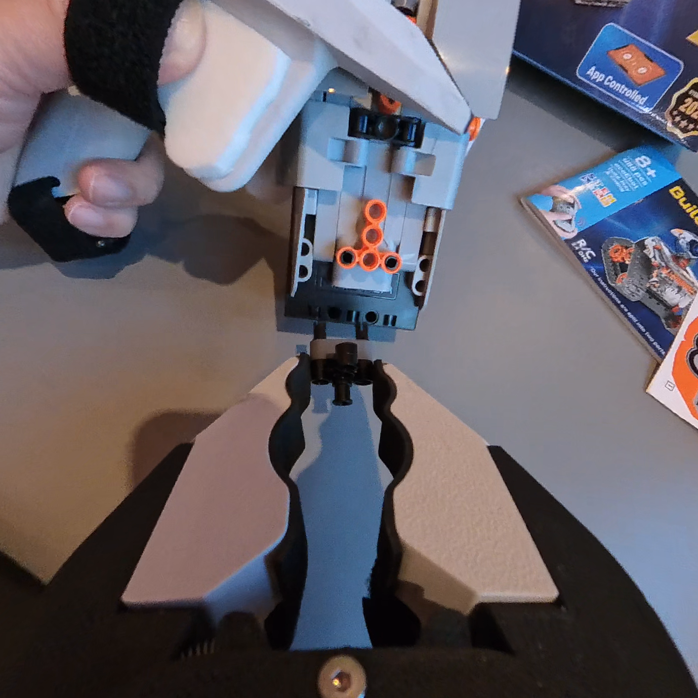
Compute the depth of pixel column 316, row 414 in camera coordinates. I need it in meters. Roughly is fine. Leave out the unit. 0.18
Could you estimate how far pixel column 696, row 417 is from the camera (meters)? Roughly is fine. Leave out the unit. 0.21
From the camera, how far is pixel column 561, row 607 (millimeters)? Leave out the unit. 58
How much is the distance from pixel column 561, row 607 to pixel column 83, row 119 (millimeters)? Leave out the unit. 190
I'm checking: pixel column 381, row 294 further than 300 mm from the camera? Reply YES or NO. NO
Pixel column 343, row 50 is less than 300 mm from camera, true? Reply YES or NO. YES
